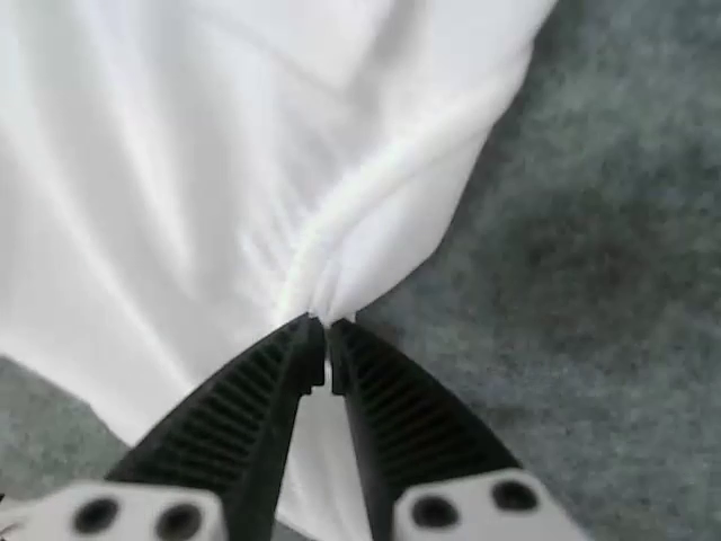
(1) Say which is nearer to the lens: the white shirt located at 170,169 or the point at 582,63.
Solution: the point at 582,63
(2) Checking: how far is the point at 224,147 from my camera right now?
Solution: approx. 12.1 cm
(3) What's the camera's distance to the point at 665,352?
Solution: approx. 12.6 cm
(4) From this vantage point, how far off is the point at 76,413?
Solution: approx. 17.9 cm
